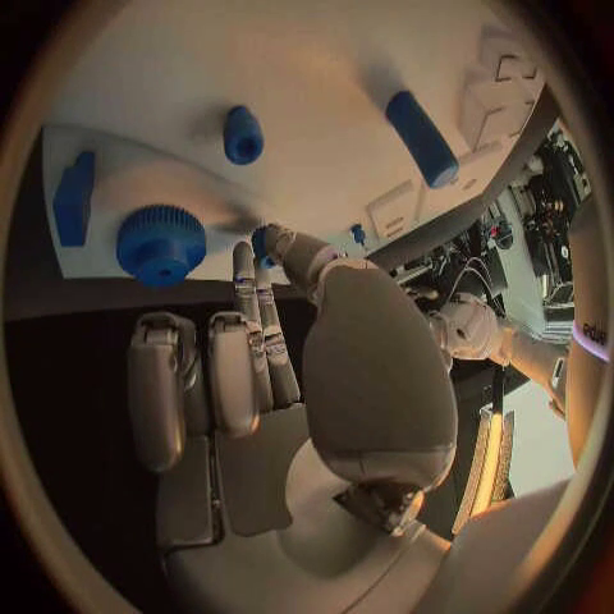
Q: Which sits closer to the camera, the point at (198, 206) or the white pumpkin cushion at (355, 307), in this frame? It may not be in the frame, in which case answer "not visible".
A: not visible
Q: Camera-wise, the point at (215, 265) or the point at (159, 306), which is closer?
A: the point at (215, 265)
Q: Of the point at (200, 276) and the short blue cylinder at (243, 134), which lies nearer to the camera? It may not be in the frame, in which case answer "not visible".
A: the short blue cylinder at (243, 134)
